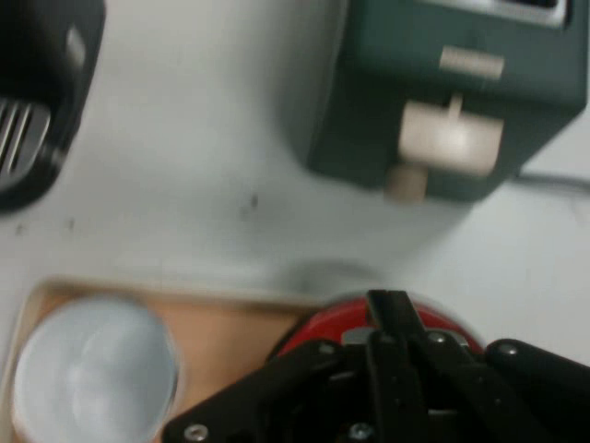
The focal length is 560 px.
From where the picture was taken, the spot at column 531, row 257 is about 17 in away.
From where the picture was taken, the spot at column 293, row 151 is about 17 in away.
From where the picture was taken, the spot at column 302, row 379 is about 5 in away.
